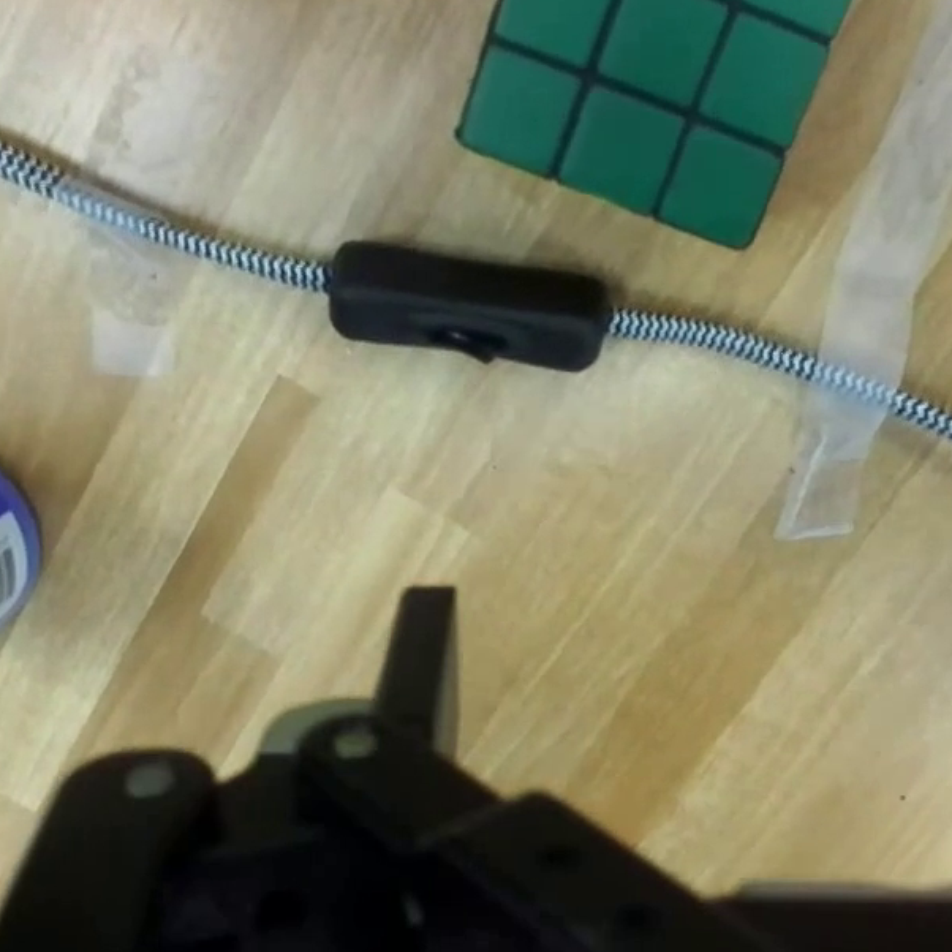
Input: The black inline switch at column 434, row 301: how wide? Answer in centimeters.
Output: Looks like 2.0 centimeters.
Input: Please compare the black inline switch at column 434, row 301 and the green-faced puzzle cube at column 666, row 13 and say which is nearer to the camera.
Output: Going with the green-faced puzzle cube.
